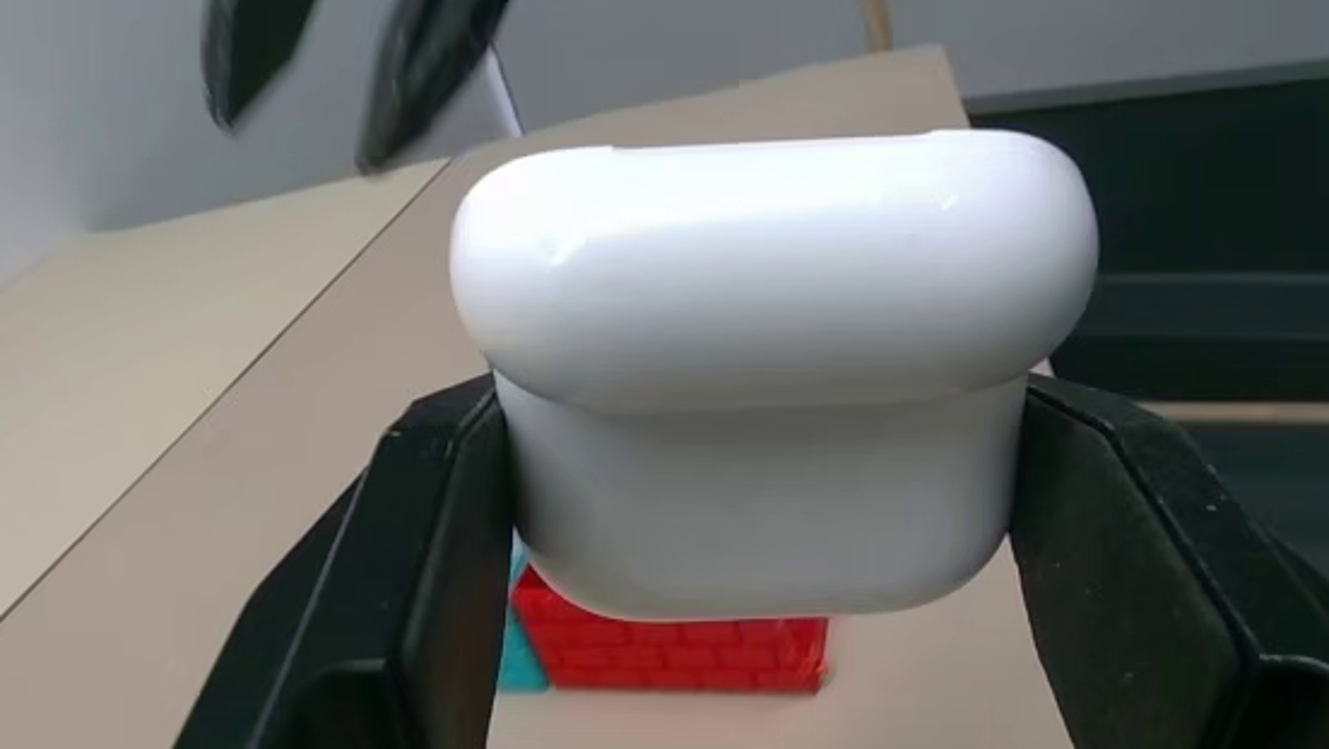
Operator: I need the width of the white case at (774, 386).
(A) 45 millimeters
(B) 21 millimeters
Robot: A
Operator: Could you work out the distance between the white case at (774, 386) and the blue tray at (526, 653)?
(A) 277 millimeters
(B) 185 millimeters
Robot: B
Operator: Let me know the depth of the blue tray at (526, 653).
(A) 29 millimeters
(B) 239 millimeters
(C) 58 millimeters
(D) 118 millimeters
Robot: B
Operator: Which one is closer to the lens, the white case at (774, 386) or the red tray at (677, 644), in this image?
(A) the white case
(B) the red tray
Robot: A
